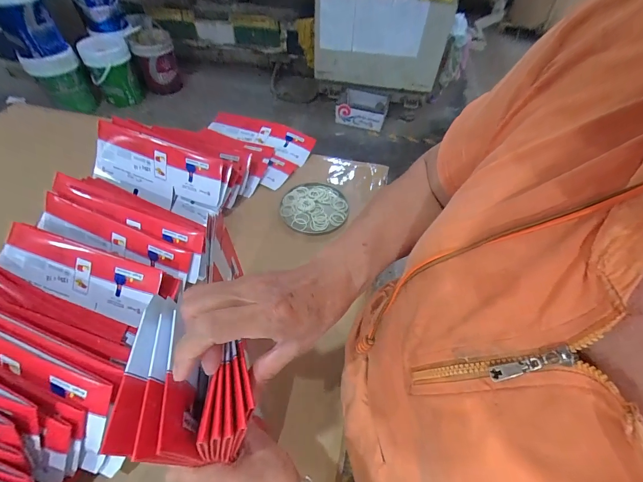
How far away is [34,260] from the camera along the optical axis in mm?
590

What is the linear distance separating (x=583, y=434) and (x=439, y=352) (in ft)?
0.222

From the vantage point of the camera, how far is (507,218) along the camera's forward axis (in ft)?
0.561

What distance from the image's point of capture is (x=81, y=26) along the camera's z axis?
206.6 centimetres

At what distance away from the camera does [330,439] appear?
48.0cm

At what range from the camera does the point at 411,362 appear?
8.16 inches

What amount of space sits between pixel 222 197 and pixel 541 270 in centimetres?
66.9

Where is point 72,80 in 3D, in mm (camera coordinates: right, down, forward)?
(-1732, -1117, 2162)

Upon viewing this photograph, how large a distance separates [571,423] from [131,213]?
695 mm

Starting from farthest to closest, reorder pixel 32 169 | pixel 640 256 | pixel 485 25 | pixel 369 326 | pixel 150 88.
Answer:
1. pixel 150 88
2. pixel 485 25
3. pixel 32 169
4. pixel 369 326
5. pixel 640 256

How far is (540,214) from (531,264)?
0.026m

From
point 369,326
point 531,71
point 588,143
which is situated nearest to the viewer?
point 588,143

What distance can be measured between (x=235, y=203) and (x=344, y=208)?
0.273m

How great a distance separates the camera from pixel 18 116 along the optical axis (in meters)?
0.866

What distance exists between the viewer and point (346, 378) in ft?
1.239

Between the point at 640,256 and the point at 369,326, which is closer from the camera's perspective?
the point at 640,256

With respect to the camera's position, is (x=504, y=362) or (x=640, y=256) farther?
(x=504, y=362)

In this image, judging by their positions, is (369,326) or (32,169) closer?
(369,326)

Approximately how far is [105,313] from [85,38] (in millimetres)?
2427

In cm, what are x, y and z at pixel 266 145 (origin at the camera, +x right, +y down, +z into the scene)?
(-15.8, -27.7, 90.2)

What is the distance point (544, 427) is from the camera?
142 mm

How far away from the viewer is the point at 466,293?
0.587 feet

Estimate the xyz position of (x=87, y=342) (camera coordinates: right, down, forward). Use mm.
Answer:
(-348, 151, 463)
